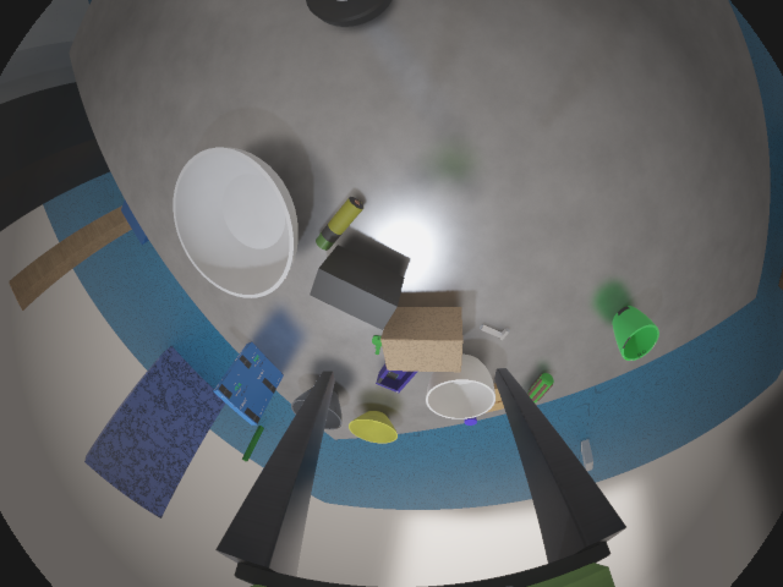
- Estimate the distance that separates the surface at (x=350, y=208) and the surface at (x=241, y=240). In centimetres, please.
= 18.3
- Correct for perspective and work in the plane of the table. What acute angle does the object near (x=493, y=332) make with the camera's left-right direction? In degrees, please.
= 21
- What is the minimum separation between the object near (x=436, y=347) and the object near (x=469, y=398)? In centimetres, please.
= 1.9
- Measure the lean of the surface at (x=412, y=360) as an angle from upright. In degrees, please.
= 90
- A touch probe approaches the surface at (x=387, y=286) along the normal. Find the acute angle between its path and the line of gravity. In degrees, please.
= 90
